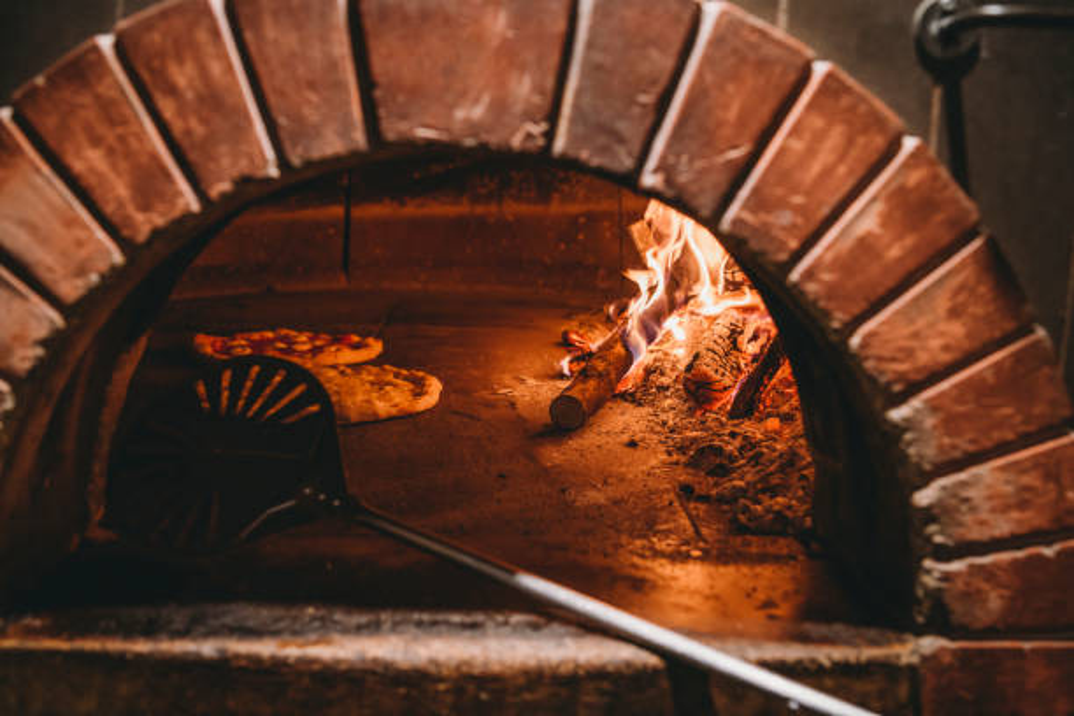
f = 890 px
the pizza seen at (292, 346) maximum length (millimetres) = 342
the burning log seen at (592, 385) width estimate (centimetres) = 6.4
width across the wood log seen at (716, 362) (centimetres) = 8.0
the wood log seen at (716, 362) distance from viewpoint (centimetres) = 142.4
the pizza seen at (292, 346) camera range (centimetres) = 163.7
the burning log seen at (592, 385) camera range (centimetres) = 138.5
